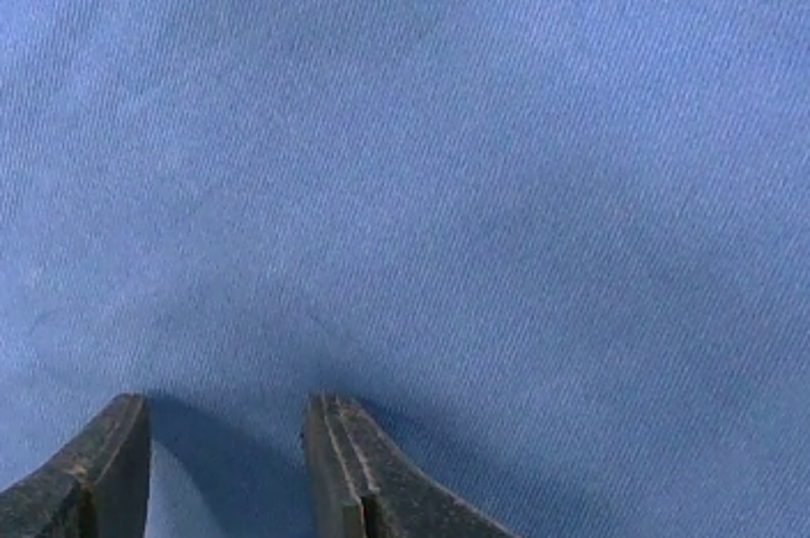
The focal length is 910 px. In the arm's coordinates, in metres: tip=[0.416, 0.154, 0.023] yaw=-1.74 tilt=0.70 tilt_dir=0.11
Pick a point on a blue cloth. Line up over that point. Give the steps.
Blue cloth: at (530, 95)
Where the gripper would land: (229, 411)
Offset right in the image ≈ 0.045 m
Offset up in the image ≈ 0.050 m
Image right, in the arm's axes = (cos(yaw), sin(yaw)) = (cos(-1.74), sin(-1.74)) = (-0.168, -0.986)
Image up, in the arm's axes = (-sin(yaw), cos(yaw)) = (0.986, -0.168)
Move = offset right × image right + offset up × image up = 0.045 × (-0.168, -0.986) + 0.050 × (0.986, -0.168) = (0.042, -0.053) m
Goal = tip + move = (0.416, 0.154) + (0.042, -0.053) = (0.458, 0.101) m
Length of the move = √(0.042² + (-0.053)²) = 0.068 m
Lined up already (within 0.02 m)? 0.068 ≥ 0.02, so no
